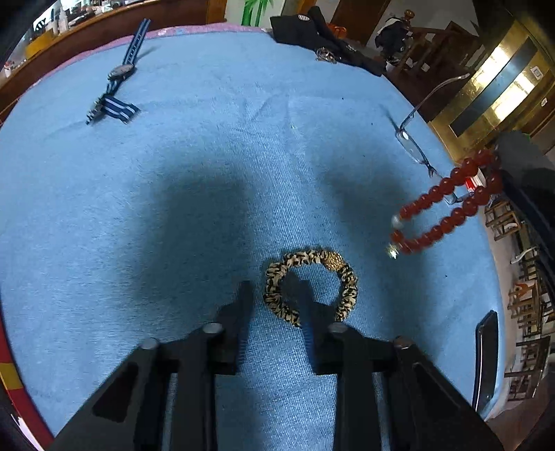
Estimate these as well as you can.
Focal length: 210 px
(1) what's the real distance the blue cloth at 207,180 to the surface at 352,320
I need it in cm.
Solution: Looks like 14.5 centimeters.
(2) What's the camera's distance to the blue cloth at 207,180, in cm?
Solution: Looks like 14.9 centimeters.
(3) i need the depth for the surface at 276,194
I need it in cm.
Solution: It's about 15.8 centimeters away.
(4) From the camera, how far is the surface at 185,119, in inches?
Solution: About 6.5 inches.
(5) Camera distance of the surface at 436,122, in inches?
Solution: Around 50.1 inches.
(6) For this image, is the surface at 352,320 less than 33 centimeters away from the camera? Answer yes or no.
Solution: yes
